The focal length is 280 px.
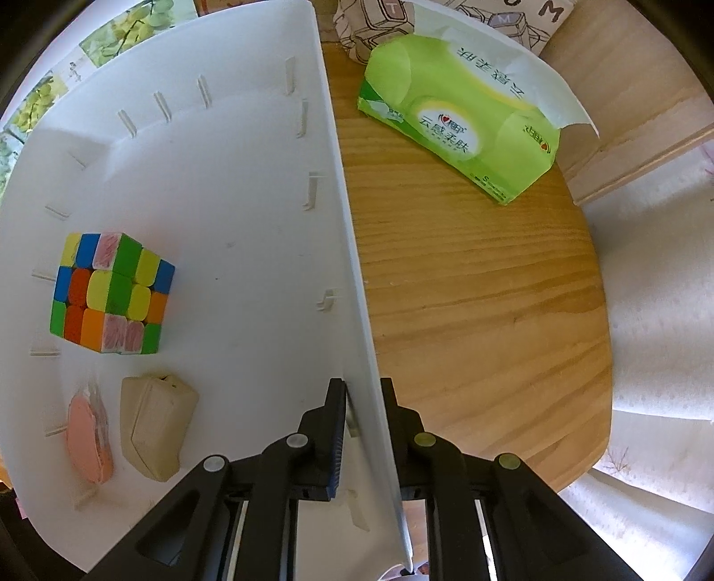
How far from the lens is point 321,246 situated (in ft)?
0.49

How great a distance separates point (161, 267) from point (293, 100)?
6.00 inches

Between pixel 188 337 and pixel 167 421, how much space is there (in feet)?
0.16

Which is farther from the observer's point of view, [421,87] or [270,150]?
[270,150]

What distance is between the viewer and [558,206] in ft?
0.61

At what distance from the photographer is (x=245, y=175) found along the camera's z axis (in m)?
0.15

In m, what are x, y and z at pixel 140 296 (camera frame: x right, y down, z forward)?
(-0.112, -0.009, 0.106)

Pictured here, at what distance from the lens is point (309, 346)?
5.67 inches

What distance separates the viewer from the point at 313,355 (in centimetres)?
14.4

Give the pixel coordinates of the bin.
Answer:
(344, 215)

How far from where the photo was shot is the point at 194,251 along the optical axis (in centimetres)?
13.9

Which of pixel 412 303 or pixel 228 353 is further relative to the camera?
pixel 412 303

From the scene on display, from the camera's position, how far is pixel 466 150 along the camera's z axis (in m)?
0.15

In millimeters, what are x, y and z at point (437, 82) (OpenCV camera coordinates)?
(43, -132, 112)

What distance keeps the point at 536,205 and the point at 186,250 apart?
0.844ft

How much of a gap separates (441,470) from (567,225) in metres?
0.24

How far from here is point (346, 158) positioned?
161 millimetres
